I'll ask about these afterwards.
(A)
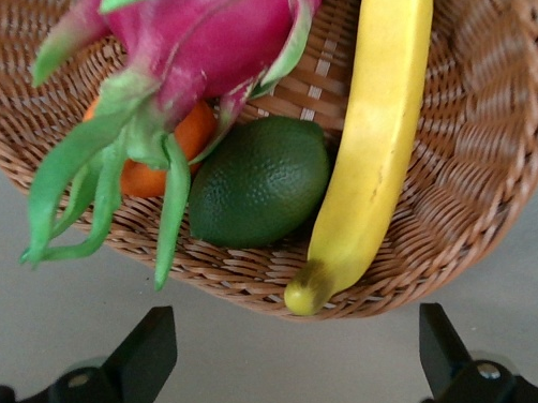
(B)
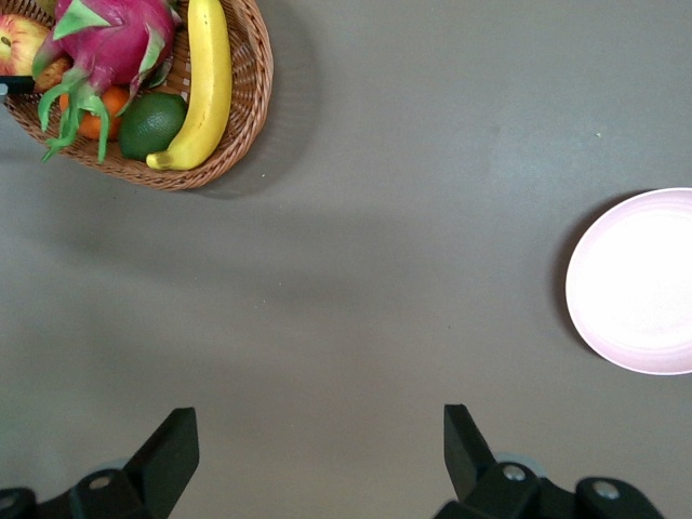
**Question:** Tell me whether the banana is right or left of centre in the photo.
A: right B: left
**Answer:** B: left

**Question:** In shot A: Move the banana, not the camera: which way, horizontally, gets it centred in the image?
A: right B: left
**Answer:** B: left

